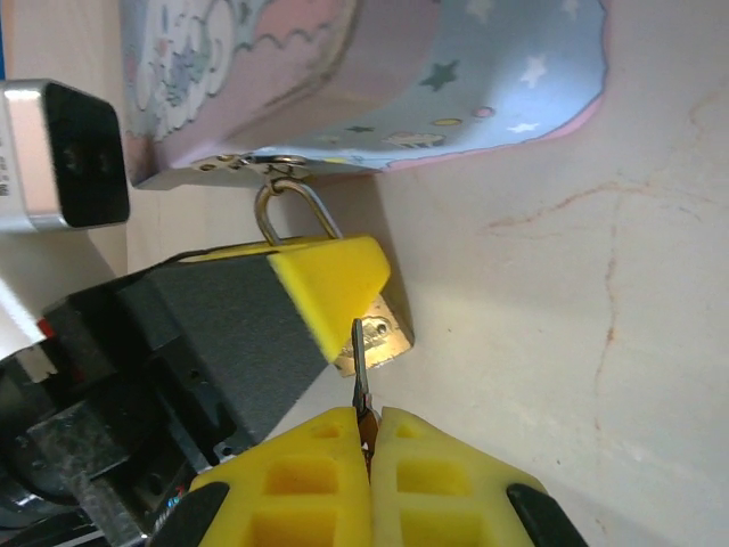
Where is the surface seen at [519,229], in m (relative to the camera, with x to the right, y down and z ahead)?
(0.044, -0.012, 0.124)

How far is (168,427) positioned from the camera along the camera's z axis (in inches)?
5.30

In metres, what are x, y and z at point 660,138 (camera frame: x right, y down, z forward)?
(0.064, -0.029, 0.095)

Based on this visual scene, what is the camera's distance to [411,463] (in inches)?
2.79

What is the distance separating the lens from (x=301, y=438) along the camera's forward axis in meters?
0.078

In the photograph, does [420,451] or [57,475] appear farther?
[57,475]

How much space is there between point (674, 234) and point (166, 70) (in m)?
0.147

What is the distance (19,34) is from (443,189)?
2.260 ft

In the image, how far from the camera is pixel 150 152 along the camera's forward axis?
0.535 ft

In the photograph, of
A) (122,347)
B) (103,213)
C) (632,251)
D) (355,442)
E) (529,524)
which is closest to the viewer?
(529,524)

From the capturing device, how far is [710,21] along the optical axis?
0.088 meters

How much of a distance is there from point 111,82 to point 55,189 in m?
0.633

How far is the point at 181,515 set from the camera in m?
0.057

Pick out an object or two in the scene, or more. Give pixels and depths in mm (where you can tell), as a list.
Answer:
- blue cartoon tin [376,80]
- thin silver key [360,368]
- brass padlock [385,337]: 158 mm

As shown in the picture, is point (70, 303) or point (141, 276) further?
point (141, 276)

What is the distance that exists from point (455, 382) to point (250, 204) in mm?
180

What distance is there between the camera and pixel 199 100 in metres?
0.118

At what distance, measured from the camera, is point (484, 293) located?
13.5cm
